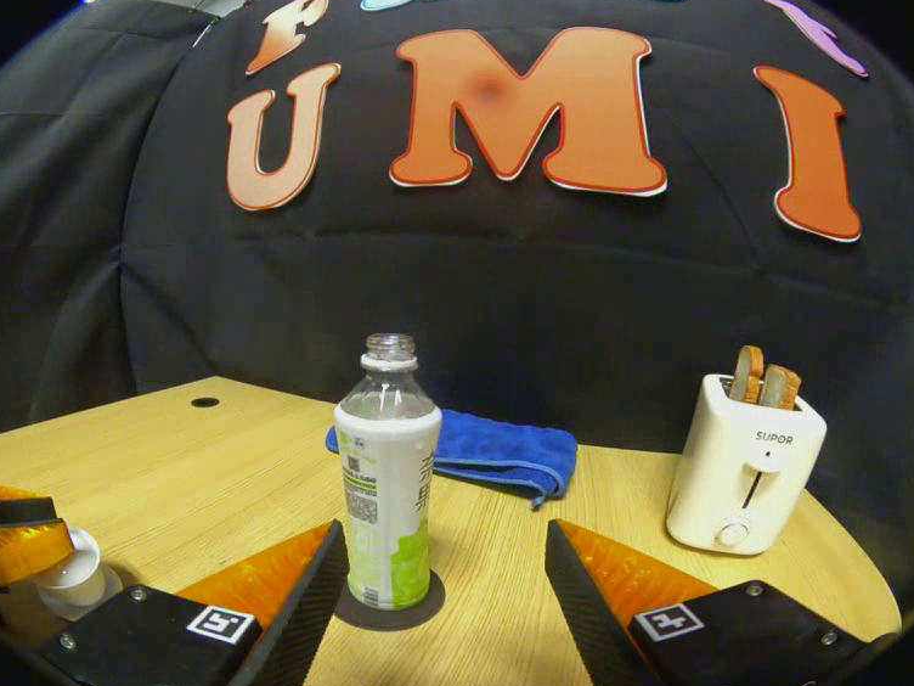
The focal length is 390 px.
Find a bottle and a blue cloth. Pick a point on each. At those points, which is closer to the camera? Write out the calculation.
Bottle: at (387, 416), depth ~ 18.1 cm
Blue cloth: at (495, 453), depth ~ 41.4 cm
Compare the depths: 18.1 < 41.4
Closer to the camera: bottle
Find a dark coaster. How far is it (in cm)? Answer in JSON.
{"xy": [382, 620], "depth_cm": 20.9}
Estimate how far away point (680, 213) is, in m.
0.341
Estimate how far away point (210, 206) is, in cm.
58.0
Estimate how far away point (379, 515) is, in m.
0.189
